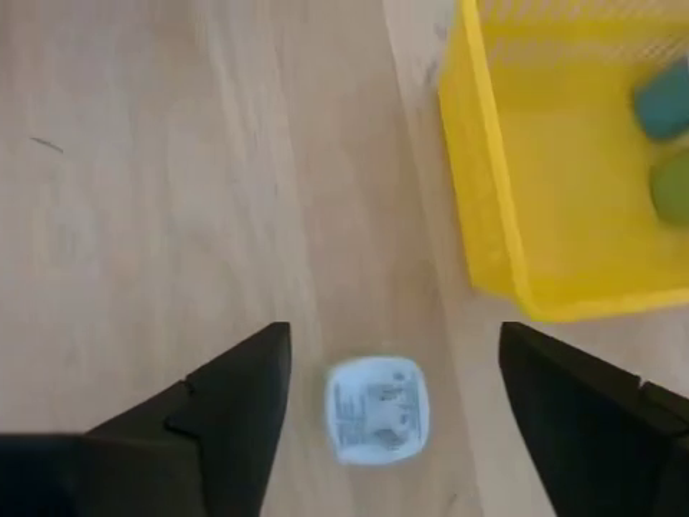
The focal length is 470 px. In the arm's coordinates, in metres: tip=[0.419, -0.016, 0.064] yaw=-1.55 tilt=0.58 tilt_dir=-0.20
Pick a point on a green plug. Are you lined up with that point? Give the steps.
Green plug: pixel (376, 410)
Going straight down, the gripper lands at: (356, 345)
Error right in the image: about 0.005 m
Error up in the image: about -0.020 m
Image right, in the arm's axes = (cos(yaw), sin(yaw)) = (cos(-1.55), sin(-1.55)) = (0.021, -1.000)
Image up, in the arm's axes = (-sin(yaw), cos(yaw)) = (1.000, 0.021)
Move = error right * image right + error up * image up = 0.005 * (0.021, -1.000) + (-0.020) * (1.000, 0.021) = (-0.020, -0.005) m
Goal = tip + move = (0.419, -0.016) + (-0.020, -0.005) = (0.399, -0.021) m
Length of the move = sqrt((-0.020)^2 + (-0.005)^2) = 0.021 m
Lined up (within 0.02 m)? 0.021 >= 0.02, so no
